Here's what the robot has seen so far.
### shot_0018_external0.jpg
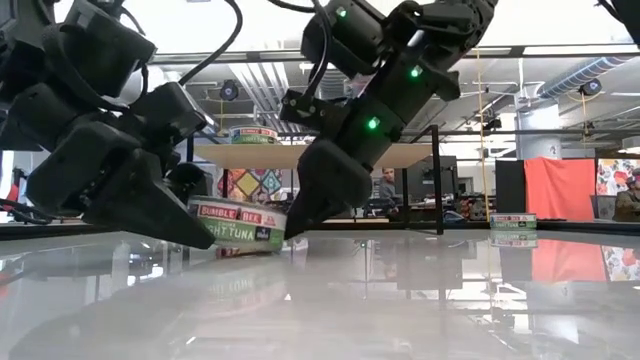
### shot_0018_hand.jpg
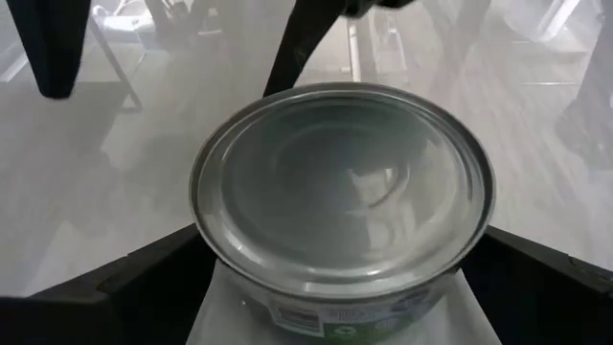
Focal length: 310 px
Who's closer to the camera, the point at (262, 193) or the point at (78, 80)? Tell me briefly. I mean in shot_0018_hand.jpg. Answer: The point at (262, 193) sits closer.
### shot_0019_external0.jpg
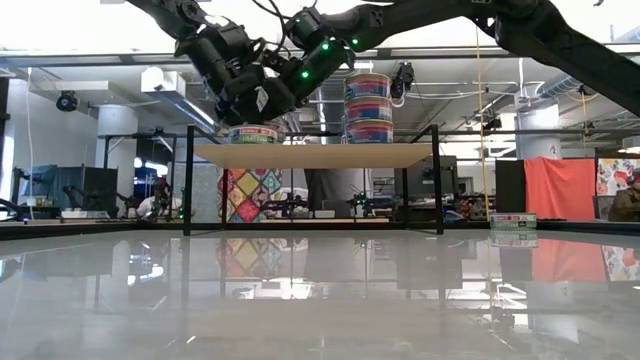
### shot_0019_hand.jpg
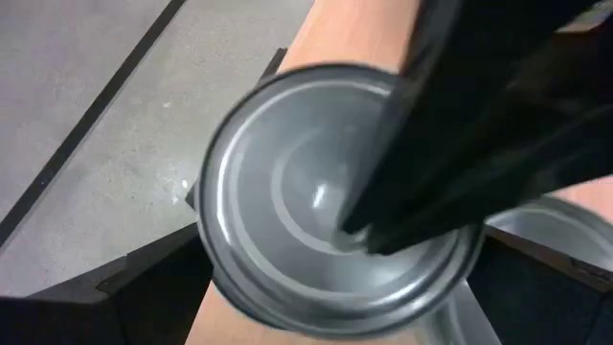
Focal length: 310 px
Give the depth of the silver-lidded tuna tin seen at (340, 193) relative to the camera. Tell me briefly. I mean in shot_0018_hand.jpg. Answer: The depth is 0.086 m.
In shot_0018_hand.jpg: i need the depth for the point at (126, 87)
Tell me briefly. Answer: Close to 0.178 m.
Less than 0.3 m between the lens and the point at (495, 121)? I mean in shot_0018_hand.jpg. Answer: yes
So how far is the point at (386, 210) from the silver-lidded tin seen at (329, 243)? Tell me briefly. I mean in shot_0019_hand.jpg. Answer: Roughly 0.023 m.
